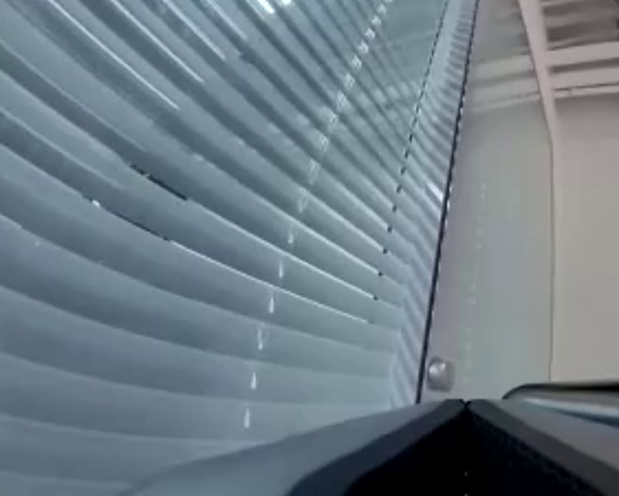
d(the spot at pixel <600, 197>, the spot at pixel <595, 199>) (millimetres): 27
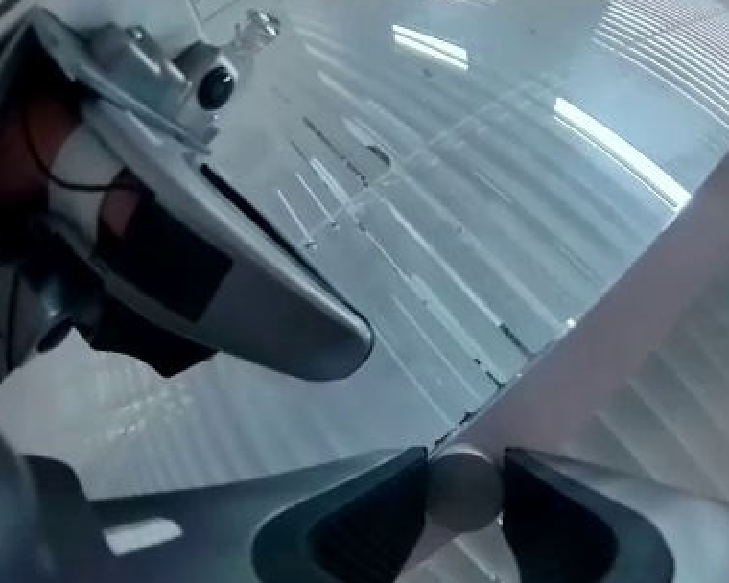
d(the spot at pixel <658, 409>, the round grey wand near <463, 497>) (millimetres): 110
